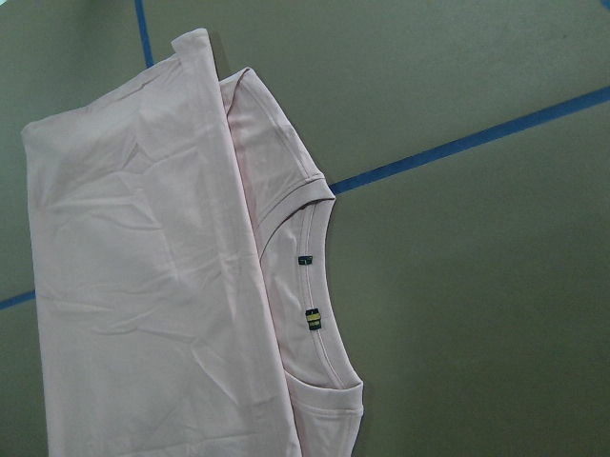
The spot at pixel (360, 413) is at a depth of 13.7 in.
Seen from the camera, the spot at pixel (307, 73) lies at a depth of 15.8 in.
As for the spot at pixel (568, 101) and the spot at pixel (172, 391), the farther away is the spot at pixel (172, 391).
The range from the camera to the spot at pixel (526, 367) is 12.2 in.
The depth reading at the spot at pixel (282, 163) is 15.7 in.
